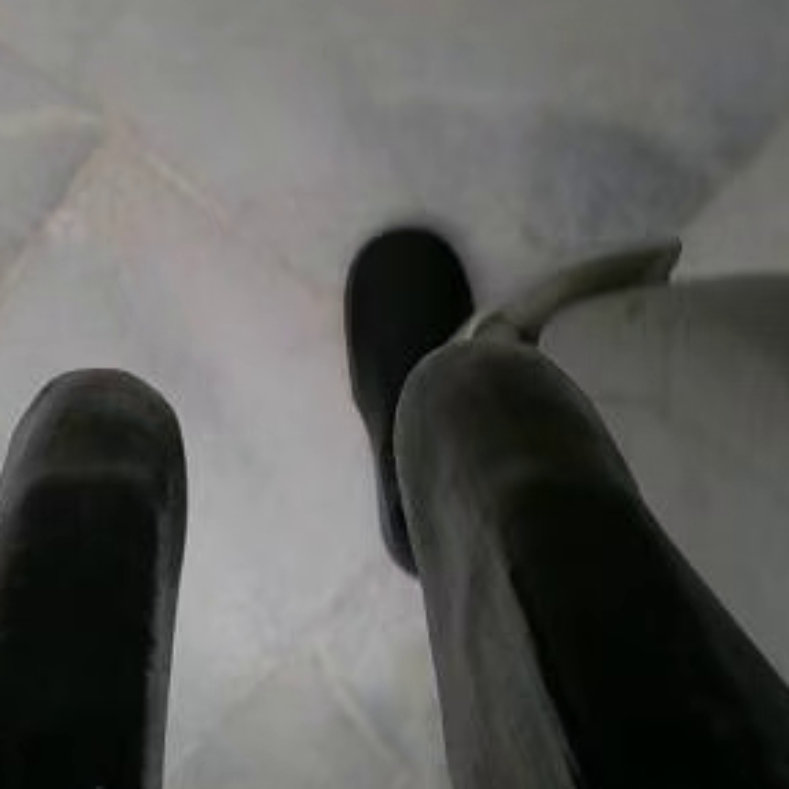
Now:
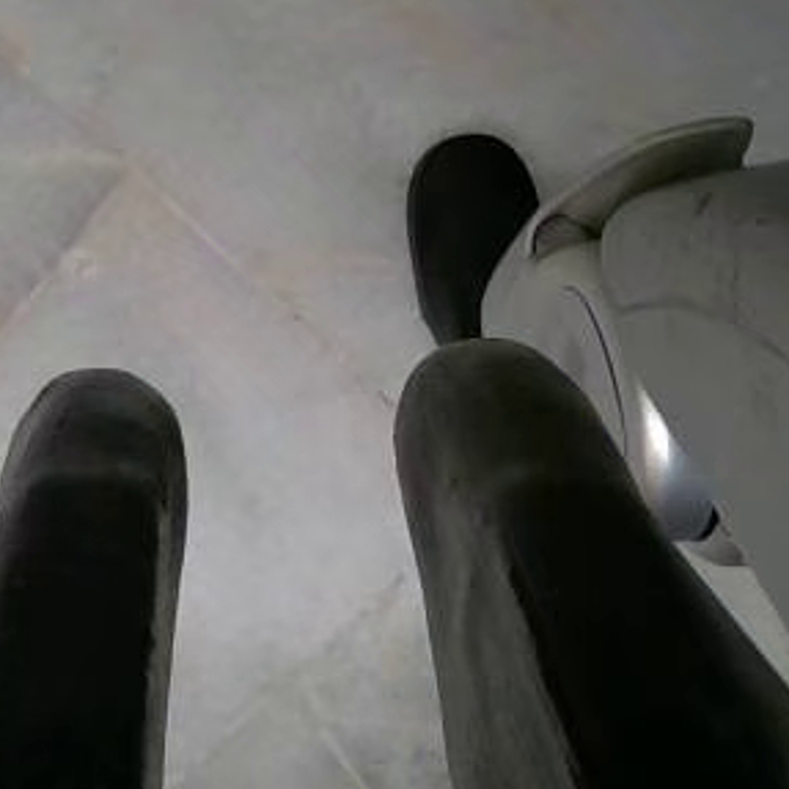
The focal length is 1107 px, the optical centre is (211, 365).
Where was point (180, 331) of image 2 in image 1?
[169, 288]
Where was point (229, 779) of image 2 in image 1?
[243, 746]
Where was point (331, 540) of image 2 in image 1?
[333, 492]
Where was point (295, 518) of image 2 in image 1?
[295, 471]
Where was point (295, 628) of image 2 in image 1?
[302, 584]
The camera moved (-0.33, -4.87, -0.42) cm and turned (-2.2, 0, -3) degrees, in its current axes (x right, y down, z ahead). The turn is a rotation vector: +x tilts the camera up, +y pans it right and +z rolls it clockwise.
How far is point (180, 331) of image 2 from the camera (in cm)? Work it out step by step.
Match in image 1: (169, 288)
Lens distortion: small
Without the rotation = (169, 288) rotated by (2.2, 0, 3) degrees = (174, 243)
Parallax in y = 243 - 331 = -88 px
Pixels from centre = 243 - 365 = -122 px
Depth = (focal length * move down - pixels from centre * move ahead) / parallax = (1107 * (-4.87) - (-122) * (-0.42)) / (-88) = (-5391.09 - 51.24) / (-88) = -5442.33 / (-88) = 61.8 cm
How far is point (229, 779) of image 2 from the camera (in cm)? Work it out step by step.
Match in image 1: (243, 746)
Lens distortion: small
Without the rotation = (243, 746) rotated by (2.2, 0, 3) degrees = (224, 700)
Parallax in y = 700 - 779 = -79 px
Pixels from centre = 700 - 365 = 335 px
Depth = (focal length * move down - pixels from centre * move ahead) / parallax = (1107 * (-4.87) - 335 * (-0.42)) / (-79) = (-5391.09 - (-140.7)) / (-79) = -5250.39 / (-79) = 66.5 cm
